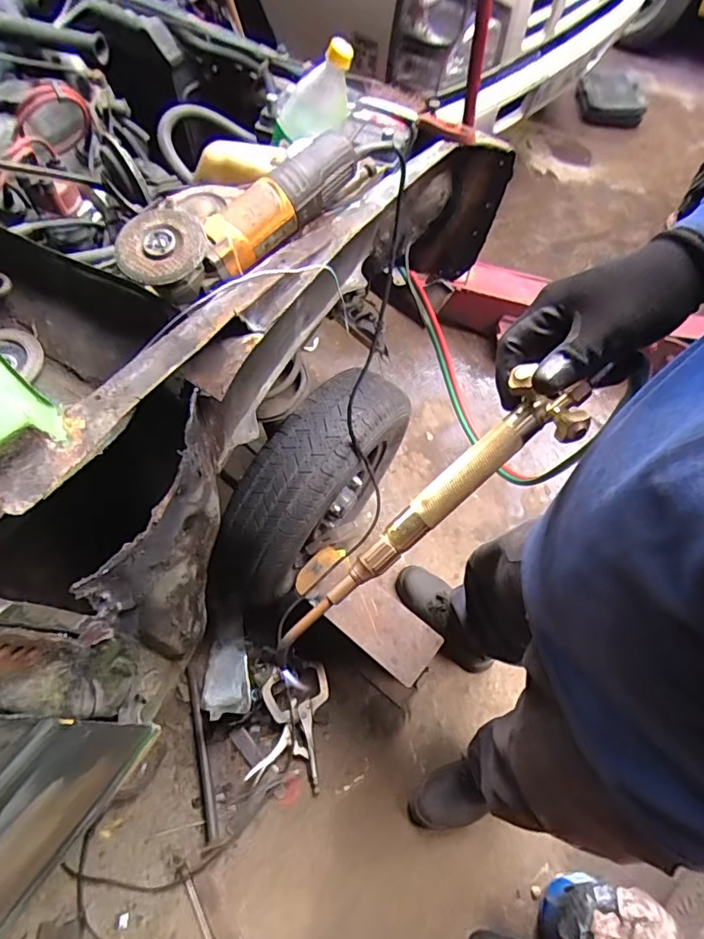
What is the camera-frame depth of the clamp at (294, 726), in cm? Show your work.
Opposite edges: (276, 668), (257, 784)
Physical size across the line of sight ≈ 26.6 cm
Size in pixels = √((276 − 257)² + (784 − 668)²) = 118 px
Focal length ≈ 510 px
Depth = focal length × physical size ÷ size in pixels = 510 × 26.6 ÷ 118 = 115.0 cm
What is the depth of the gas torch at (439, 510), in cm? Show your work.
Opposite edges: (279, 644), (589, 420)
Physical size across the line of sight ≈ 30.2 cm
Size in pixels = √((589 − 279)² + (644 − 420)²) = 382 px
Depth = focal length × physical size ÷ size in pixels = 510 × 30.2 ÷ 382 = 40.3 cm
